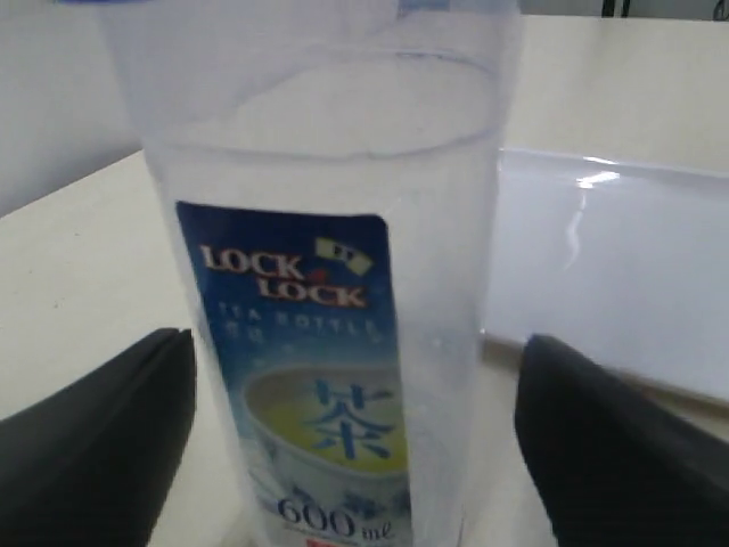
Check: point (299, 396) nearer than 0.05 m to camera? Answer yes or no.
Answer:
no
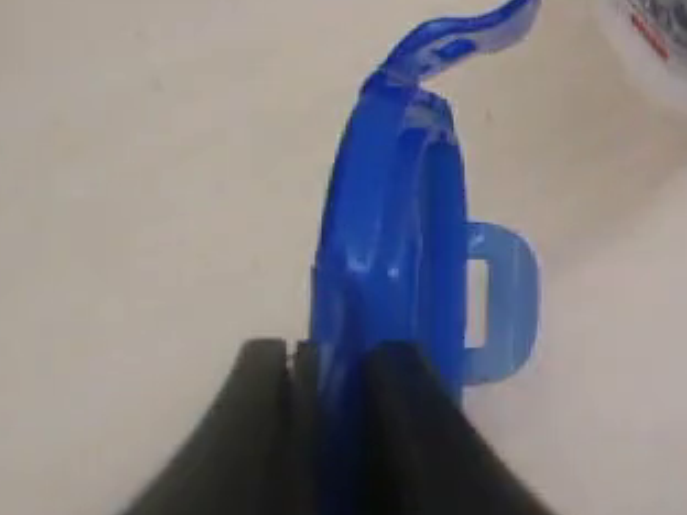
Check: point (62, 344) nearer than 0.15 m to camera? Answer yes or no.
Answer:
no
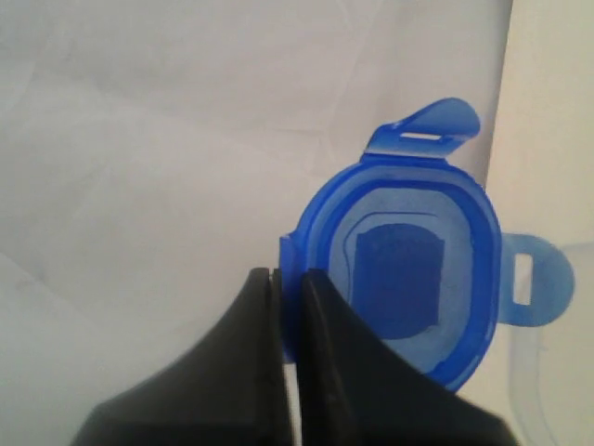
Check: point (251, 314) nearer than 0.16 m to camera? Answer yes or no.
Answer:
yes
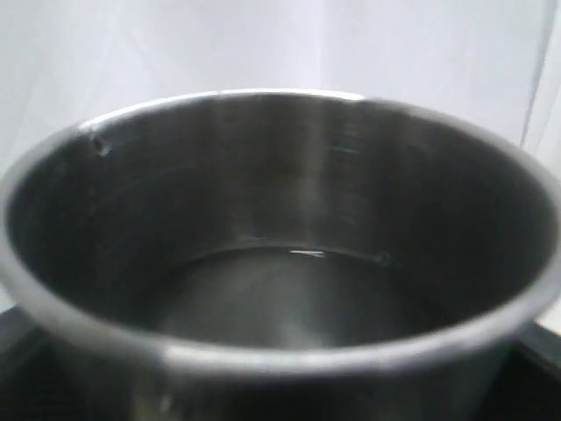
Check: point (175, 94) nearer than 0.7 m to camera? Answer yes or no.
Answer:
yes
